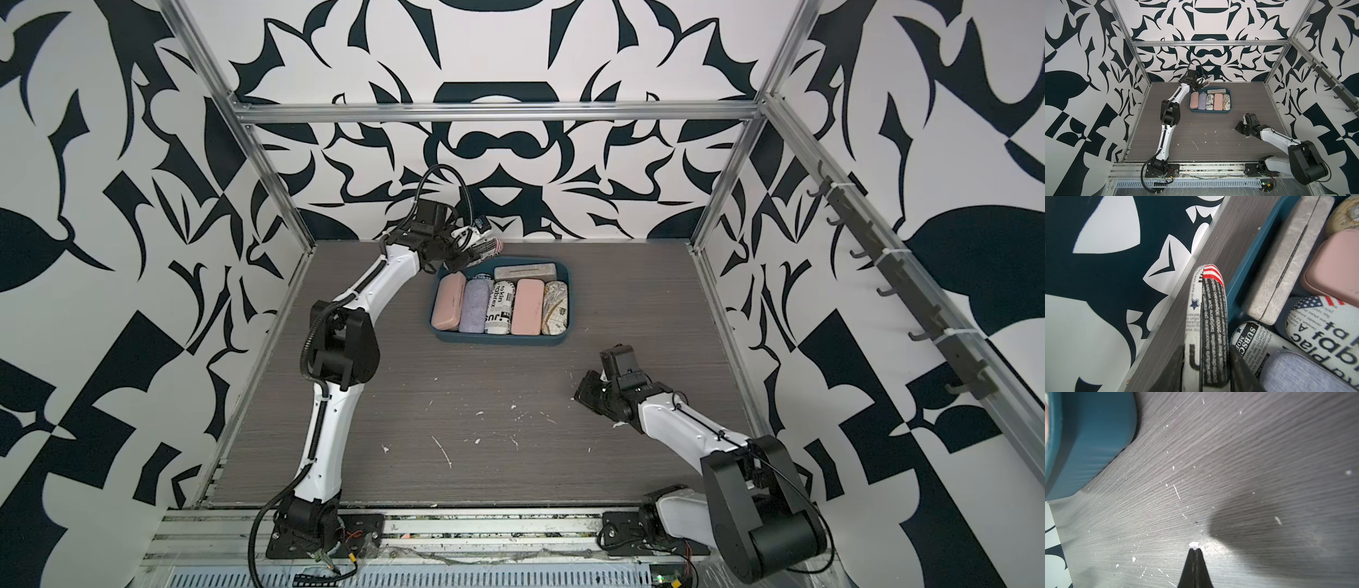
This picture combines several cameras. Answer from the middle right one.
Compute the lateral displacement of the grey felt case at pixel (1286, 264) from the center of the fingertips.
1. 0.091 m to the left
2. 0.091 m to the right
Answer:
2
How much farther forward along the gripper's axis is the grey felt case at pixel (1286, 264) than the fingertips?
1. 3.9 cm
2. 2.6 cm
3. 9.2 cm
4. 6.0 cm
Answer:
4
